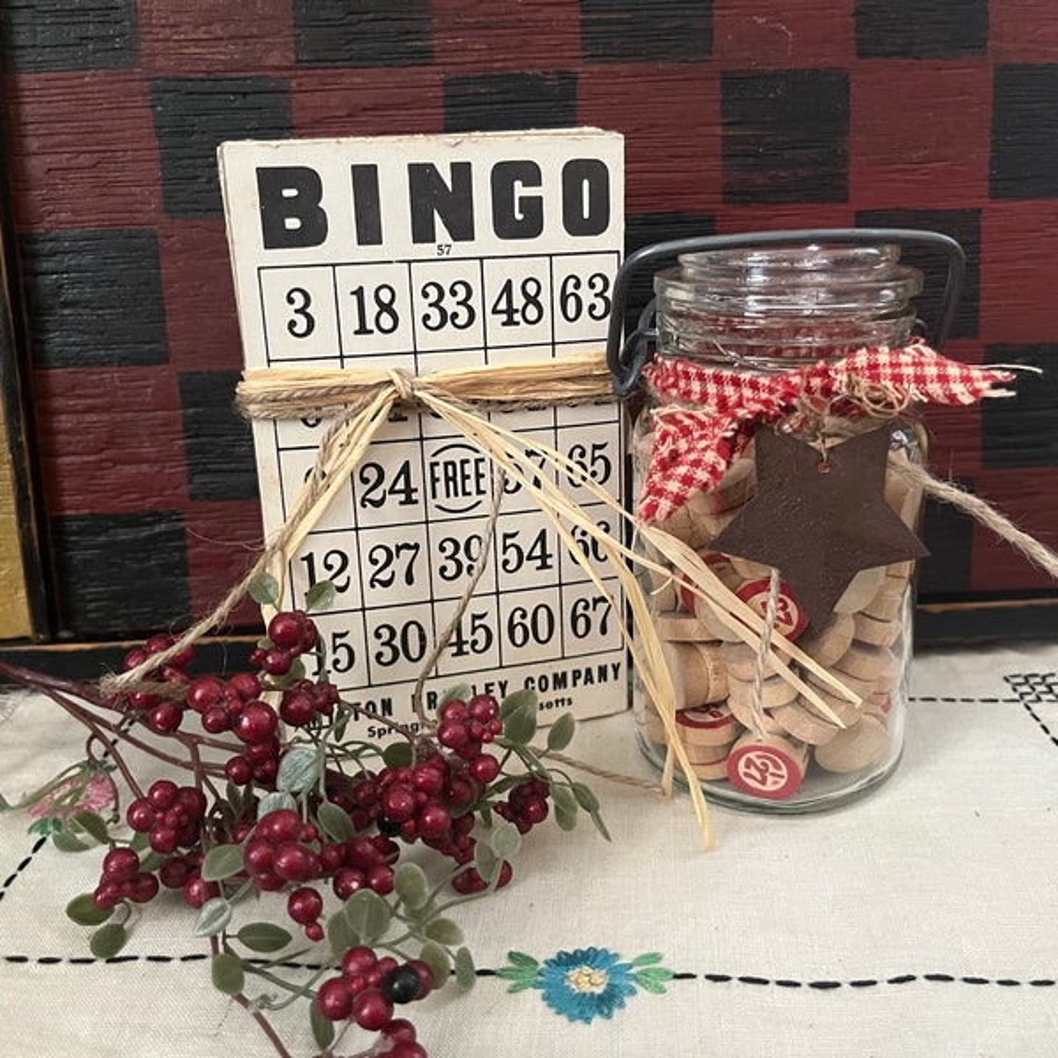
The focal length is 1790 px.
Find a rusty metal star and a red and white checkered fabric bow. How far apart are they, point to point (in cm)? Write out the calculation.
Rusty metal star: at (820, 517), depth ≈ 43.9 cm
Red and white checkered fabric bow: at (752, 399), depth ≈ 44.0 cm
Offset in the image plane ≈ 3.3 cm
Depth offset = 44.0 − 43.9 = 0.1 cm
Total distance = √(offset in the image plane² + depth offset²) = √(3.3² + 0.1²) = 3.3 cm
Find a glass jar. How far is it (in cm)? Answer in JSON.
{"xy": [864, 616], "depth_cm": 46.4}
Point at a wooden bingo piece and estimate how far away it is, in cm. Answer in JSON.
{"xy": [767, 766], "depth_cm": 46.1}
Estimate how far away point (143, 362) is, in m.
0.529
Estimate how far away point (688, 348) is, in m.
0.466
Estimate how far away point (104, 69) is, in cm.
50.2
